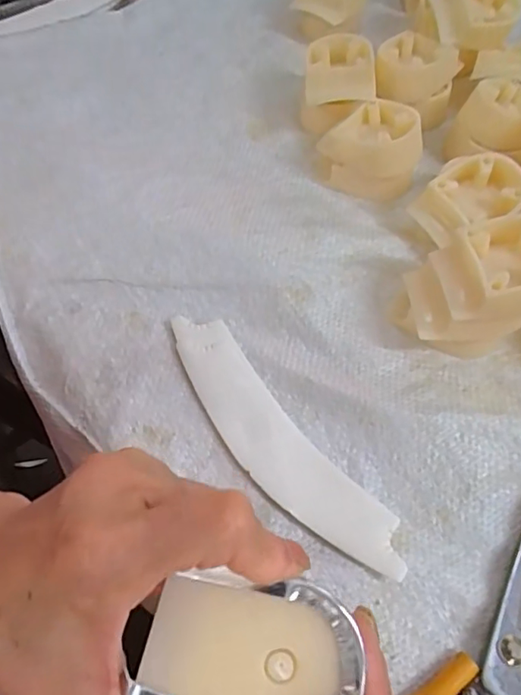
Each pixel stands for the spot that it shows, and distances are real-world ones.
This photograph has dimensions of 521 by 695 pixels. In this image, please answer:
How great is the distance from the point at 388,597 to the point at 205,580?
0.390ft

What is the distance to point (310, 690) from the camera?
15.7 centimetres

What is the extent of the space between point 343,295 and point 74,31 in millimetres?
330

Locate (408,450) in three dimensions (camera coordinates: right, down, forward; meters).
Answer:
(0.076, 0.053, 0.272)

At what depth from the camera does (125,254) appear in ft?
1.04

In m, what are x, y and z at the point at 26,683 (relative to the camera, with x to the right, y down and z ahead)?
(-0.067, 0.096, 0.153)

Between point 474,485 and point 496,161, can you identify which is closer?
point 474,485

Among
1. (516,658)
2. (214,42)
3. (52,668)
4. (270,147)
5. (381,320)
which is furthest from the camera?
(214,42)

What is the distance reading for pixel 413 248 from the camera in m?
0.33

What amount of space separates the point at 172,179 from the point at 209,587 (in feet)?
0.87

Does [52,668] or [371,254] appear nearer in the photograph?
[52,668]

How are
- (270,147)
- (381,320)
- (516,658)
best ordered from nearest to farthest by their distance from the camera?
(516,658) < (381,320) < (270,147)

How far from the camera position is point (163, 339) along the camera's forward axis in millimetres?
300

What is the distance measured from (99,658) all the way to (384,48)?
15.56 inches

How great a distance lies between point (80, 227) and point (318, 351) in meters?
0.16

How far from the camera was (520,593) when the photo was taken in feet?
0.77

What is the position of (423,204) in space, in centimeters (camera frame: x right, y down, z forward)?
(9.9, -8.7, 32.2)

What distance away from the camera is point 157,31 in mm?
440

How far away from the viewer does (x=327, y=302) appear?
1.020ft

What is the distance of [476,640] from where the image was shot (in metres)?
0.23

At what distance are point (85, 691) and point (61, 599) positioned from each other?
0.101 ft

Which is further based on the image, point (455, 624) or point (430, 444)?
point (430, 444)

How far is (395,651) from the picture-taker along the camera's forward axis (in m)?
0.23
